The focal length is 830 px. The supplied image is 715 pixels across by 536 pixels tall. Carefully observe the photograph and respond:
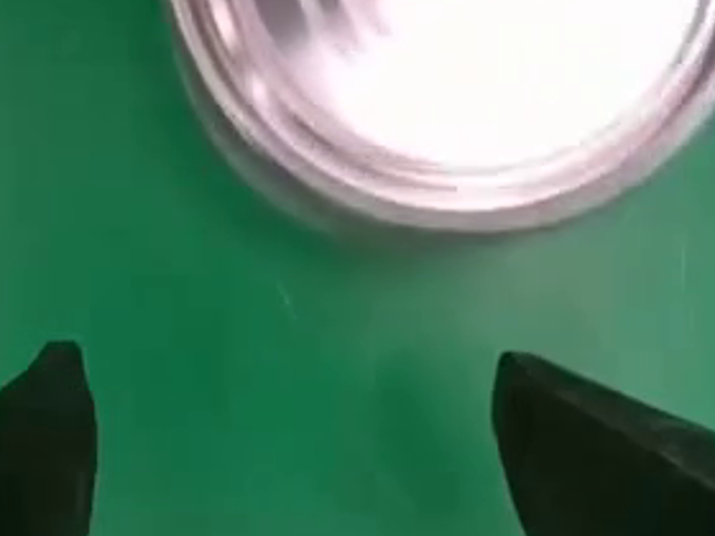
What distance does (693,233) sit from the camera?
0.151m

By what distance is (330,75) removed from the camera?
0.449ft

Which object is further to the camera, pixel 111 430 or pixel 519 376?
pixel 111 430

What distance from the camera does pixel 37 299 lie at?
140mm

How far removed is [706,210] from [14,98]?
4.82 inches

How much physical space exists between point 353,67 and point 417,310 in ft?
0.140

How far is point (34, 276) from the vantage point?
14.0 centimetres

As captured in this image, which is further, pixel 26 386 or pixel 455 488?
pixel 455 488

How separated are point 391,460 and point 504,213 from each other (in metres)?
0.046

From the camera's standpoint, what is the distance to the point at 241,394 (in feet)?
0.470

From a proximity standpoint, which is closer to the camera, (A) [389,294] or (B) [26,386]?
(B) [26,386]

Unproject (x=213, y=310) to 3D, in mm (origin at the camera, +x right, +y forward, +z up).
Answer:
(-26, 143, -7)

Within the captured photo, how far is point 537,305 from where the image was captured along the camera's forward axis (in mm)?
148

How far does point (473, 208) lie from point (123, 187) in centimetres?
6.0

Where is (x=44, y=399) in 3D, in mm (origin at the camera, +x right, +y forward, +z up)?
(-33, 84, -14)

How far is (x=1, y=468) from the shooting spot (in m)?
0.068

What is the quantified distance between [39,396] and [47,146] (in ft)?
0.229

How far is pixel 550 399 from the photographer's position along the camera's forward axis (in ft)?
0.314

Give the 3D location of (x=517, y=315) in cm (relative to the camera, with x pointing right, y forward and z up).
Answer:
(2.6, 14.8, -0.8)

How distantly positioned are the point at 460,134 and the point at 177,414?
68mm

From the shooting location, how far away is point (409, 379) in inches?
5.75
